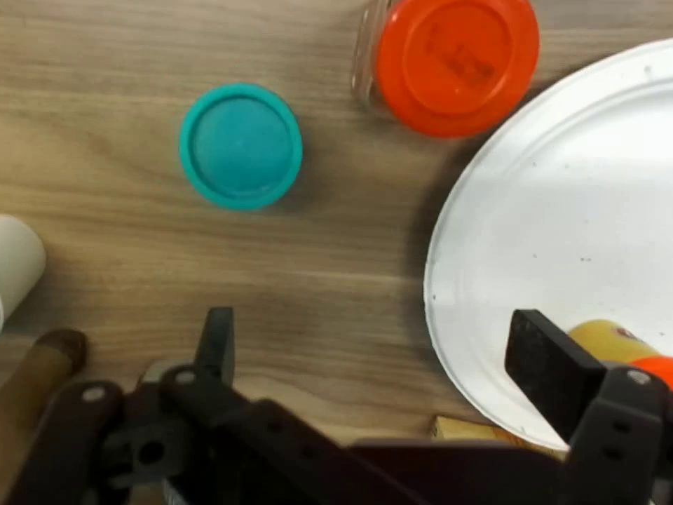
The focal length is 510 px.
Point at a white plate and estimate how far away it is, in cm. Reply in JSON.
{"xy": [582, 175], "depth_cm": 25.3}
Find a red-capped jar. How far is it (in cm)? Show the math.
Pixel: (458, 64)
Edges: (374, 69), (535, 69)
Apparent size = 535 - 374 = 161 px
Physical size ≈ 4.4 cm
Depth = focal length · physical size / apparent size = 510 · 4.4 / 161 = 13.9 cm
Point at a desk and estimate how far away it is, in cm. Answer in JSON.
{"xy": [329, 239], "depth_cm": 27.7}
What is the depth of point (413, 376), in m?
0.31
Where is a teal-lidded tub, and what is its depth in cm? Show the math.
Pixel: (240, 146)
Edges: (240, 83), (240, 210)
Apparent size = 210 - 83 = 127 px
Physical size ≈ 5.1 cm
Depth = focal length · physical size / apparent size = 510 · 5.1 / 127 = 20.5 cm
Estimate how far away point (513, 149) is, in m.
0.24
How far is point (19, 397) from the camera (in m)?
0.27
